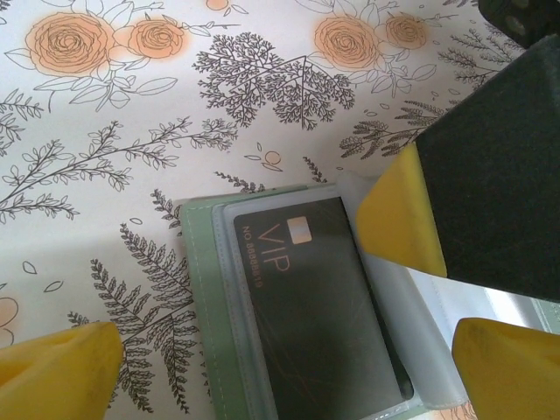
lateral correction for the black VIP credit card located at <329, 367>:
right
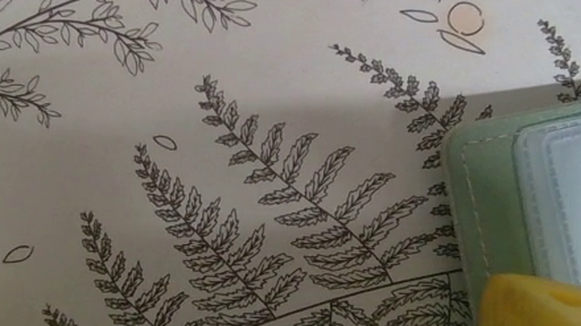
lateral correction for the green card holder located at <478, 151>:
right
